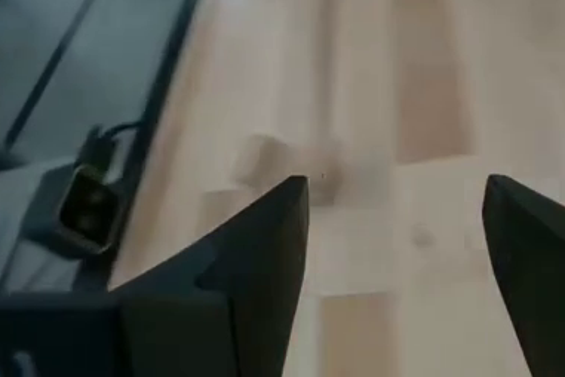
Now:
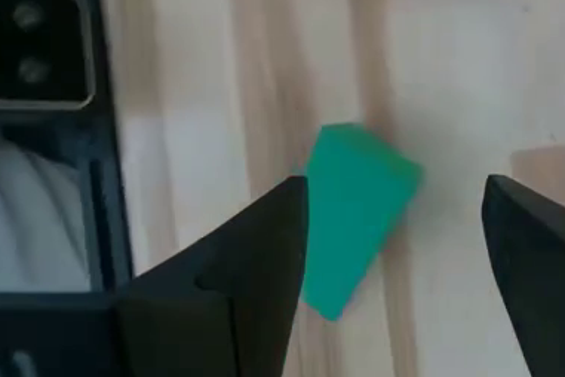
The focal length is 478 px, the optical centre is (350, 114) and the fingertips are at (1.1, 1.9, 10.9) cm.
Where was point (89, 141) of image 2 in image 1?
[91, 277]
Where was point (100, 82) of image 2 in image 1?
[114, 241]
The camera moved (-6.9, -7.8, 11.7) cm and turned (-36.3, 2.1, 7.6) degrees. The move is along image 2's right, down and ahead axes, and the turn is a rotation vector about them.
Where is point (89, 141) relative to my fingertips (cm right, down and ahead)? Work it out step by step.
Same point in image 1: (91, 277)
Lens distortion: small
With the camera's turn undone = (91, 277) rotated by (36.3, -2.1, -7.6) degrees = (79, -1)
Disparity in y = -1 − 141 = -142 px
Pixels from centre = -1 − 114 = -115 px
Depth = (focal length × move down − pixels from centre × move ahead) / disparity = (478 × (-7.8) − (-115) × 11.7) / (-142) = (-3728.4 − (-1345.5)) / (-142) = -2382.9 / (-142) = 16.8 cm
Right of the camera = (x − centre x) × depth / focal length = (89 − 350) × 16.8 / 478 = -9.2 cm
Down from the camera = (y − centre y) × depth / focal length = (141 − 114) × 16.8 / 478 = 0.9 cm
From the fingertips = (right, down, depth) − fingertips = (-9.2, 0.9, 16.8) − (1.1, 1.9, 10.9) = (-10.3, -1.0, 5.9) cm
Between the fingers? no
